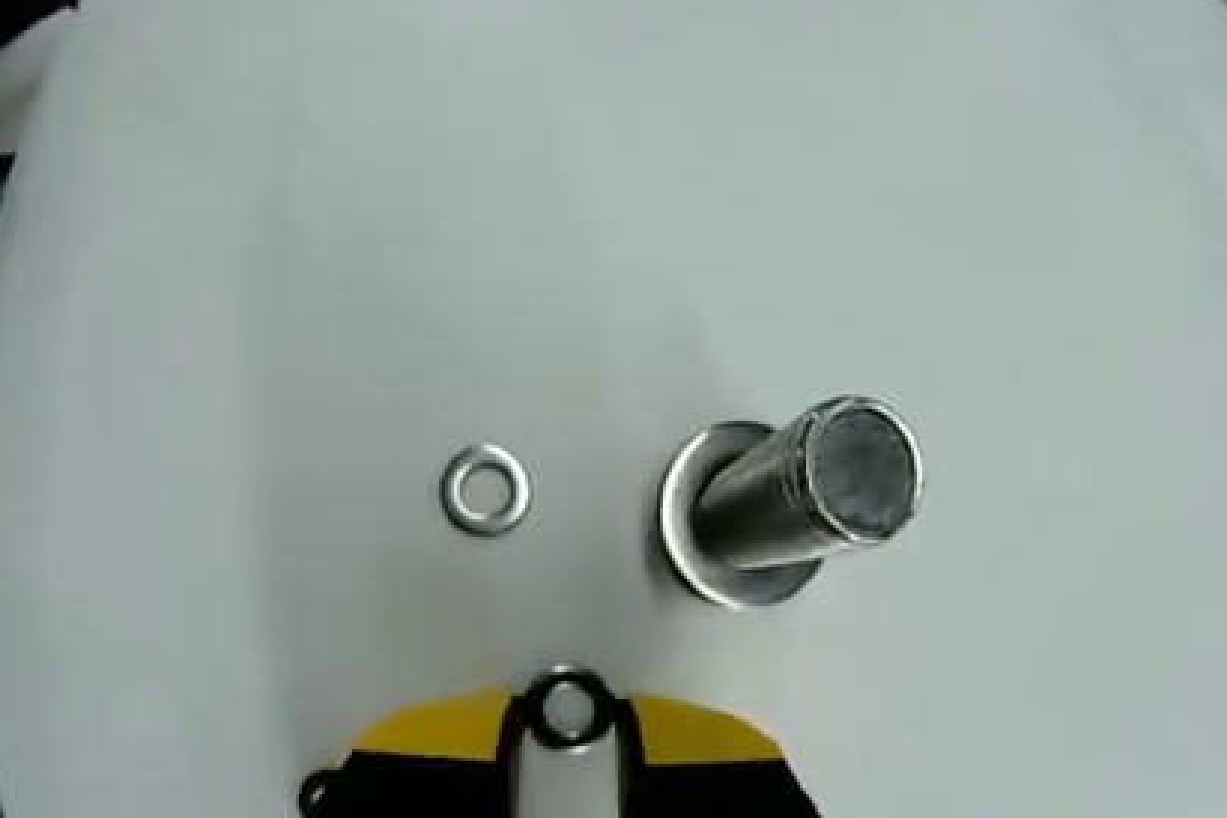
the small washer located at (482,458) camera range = 137 mm
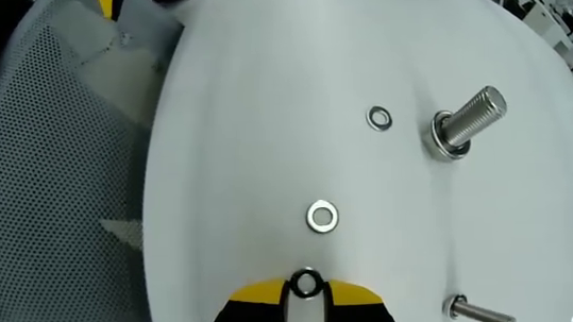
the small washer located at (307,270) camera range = 125 mm
